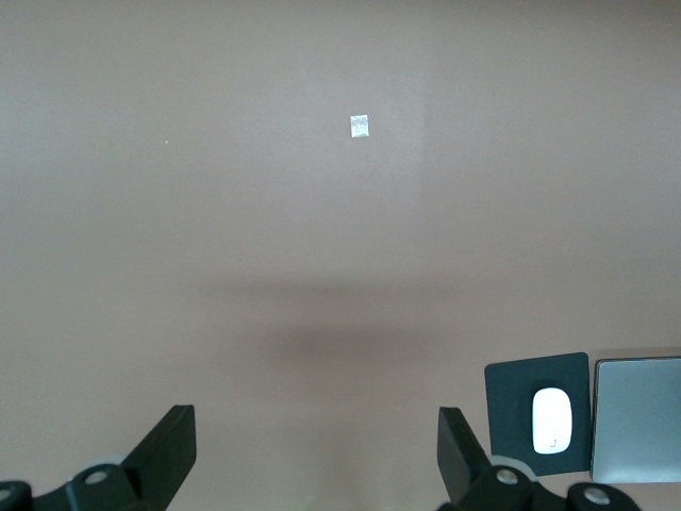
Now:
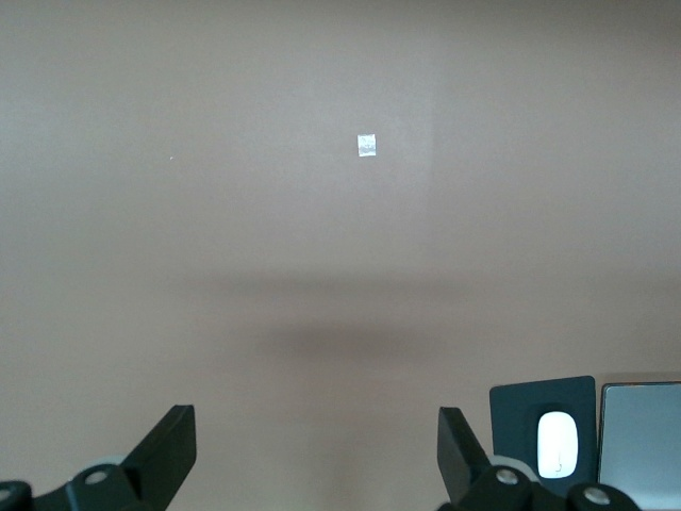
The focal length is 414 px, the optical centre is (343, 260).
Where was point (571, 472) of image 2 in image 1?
[566, 447]
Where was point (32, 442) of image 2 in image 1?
[36, 425]
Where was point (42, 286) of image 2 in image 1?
[42, 271]
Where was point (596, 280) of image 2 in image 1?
[588, 257]
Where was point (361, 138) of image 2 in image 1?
[353, 119]
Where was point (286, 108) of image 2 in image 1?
[279, 90]
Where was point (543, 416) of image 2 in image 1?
[537, 393]
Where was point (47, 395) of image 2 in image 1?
[49, 378]
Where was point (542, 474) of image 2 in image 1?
[537, 450]
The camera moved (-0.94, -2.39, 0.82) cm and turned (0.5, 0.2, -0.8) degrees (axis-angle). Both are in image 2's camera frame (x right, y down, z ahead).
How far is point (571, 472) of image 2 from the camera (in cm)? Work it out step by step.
Match in image 1: (566, 447)
Lens distortion: small
With the camera's turn undone = (566, 447) rotated by (-0.5, -0.2, 0.8) degrees = (562, 454)
Parallax in y = 454 - 472 = -18 px
Pixels from centre = 454 - 260 = 194 px
Depth = (focal length × move down - pixels from centre × move ahead) / parallax = (414 × (-2.39) - 194 × 0.82) / (-18) = (-989.46 - 159.08) / (-18) = -1148.54 / (-18) = 63.8 cm
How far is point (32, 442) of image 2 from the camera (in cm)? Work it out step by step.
Match in image 1: (36, 425)
Lens distortion: small
With the camera's turn undone = (36, 425) rotated by (-0.5, -0.2, 0.8) degrees = (30, 425)
Parallax in y = 425 - 442 = -17 px
Pixels from centre = 425 - 260 = 165 px
Depth = (focal length × move down - pixels from centre × move ahead) / parallax = (414 × (-2.39) - 165 × 0.82) / (-17) = (-989.46 - 135.3) / (-17) = -1124.76 / (-17) = 66.2 cm
